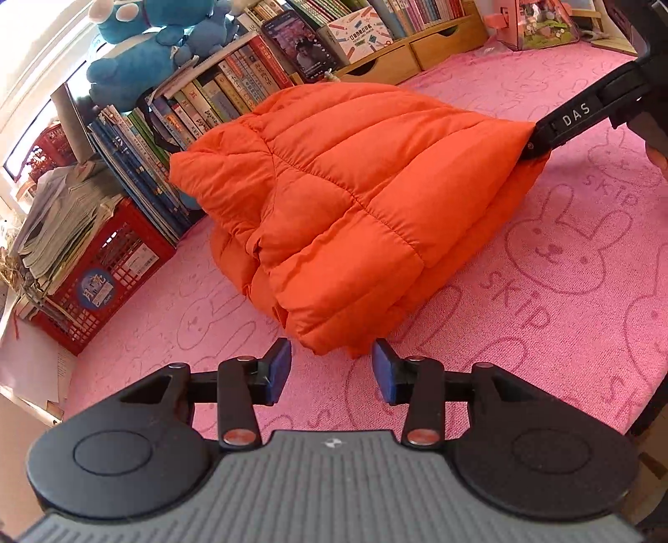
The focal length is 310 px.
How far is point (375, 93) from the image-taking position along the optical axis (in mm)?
255

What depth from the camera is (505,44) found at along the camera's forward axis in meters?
0.46

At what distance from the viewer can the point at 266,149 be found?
24.4 centimetres

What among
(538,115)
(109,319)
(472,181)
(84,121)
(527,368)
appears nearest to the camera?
(527,368)

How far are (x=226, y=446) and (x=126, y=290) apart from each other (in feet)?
1.93

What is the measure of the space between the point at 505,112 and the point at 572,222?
0.21 m

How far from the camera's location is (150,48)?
0.37 metres

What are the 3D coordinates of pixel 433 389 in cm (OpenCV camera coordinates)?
(2.8, 3.3, 8.0)

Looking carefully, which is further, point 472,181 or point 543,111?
point 543,111

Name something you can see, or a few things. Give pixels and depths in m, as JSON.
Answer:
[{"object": "red crate", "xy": [105, 276], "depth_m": 0.480}, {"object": "pink rabbit-print mat", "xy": [564, 293], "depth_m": 0.146}, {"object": "folded orange puffer jacket", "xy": [355, 217], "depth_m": 0.169}]

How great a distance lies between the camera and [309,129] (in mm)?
227

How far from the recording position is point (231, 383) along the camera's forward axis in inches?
3.32

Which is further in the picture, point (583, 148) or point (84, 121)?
point (84, 121)

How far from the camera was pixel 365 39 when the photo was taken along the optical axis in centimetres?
47.5

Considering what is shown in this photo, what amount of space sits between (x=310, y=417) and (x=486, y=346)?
113 millimetres

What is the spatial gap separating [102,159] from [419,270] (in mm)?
563

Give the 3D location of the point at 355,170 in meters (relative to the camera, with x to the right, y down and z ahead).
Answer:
(0.013, -0.060, 0.179)

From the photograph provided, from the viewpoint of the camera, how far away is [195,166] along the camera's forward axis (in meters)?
0.23
